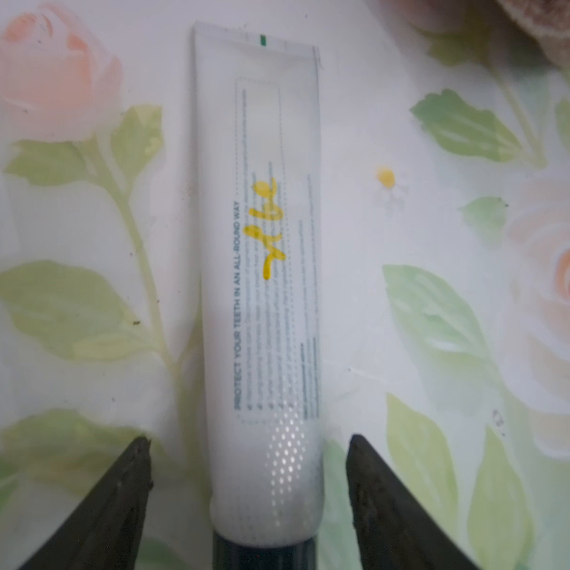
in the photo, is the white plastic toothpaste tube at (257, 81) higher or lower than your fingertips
higher

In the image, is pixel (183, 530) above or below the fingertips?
below

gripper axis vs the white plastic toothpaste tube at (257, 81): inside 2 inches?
no

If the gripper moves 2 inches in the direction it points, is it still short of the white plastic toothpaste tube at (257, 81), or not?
yes

